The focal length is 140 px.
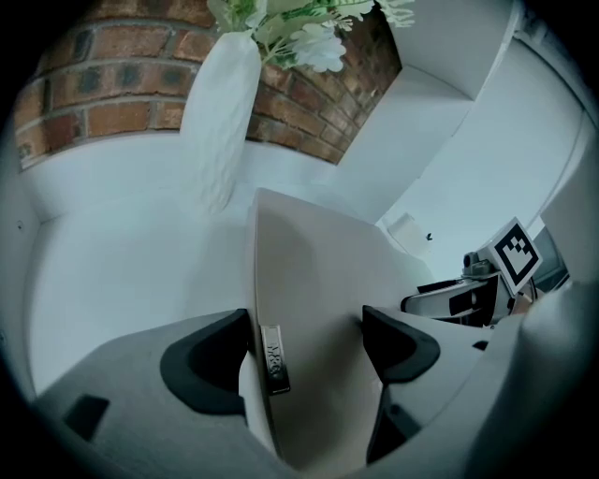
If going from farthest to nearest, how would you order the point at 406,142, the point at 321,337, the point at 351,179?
the point at 351,179 > the point at 406,142 > the point at 321,337

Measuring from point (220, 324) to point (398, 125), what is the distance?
530 mm

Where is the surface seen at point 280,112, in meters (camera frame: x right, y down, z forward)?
(-0.052, -0.294, 0.260)

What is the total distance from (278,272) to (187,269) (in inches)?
4.41

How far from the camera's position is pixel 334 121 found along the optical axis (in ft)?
1.21

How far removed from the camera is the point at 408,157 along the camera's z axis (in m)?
0.30

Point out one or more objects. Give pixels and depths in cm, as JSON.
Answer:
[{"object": "small label", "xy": [271, 356], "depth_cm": 6.4}]

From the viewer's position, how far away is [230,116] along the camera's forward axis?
0.322 ft

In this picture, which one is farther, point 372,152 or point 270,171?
point 372,152

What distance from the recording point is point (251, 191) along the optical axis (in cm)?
26.1

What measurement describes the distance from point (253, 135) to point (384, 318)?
38.3 cm

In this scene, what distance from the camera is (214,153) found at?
0.384ft

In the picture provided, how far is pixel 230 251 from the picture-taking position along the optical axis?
0.551ft

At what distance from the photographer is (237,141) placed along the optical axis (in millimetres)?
125

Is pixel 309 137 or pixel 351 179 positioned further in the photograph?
pixel 351 179

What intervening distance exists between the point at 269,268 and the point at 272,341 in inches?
1.89

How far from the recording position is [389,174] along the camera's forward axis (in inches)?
13.75

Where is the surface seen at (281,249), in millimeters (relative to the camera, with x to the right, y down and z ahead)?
(-17, 7, 108)
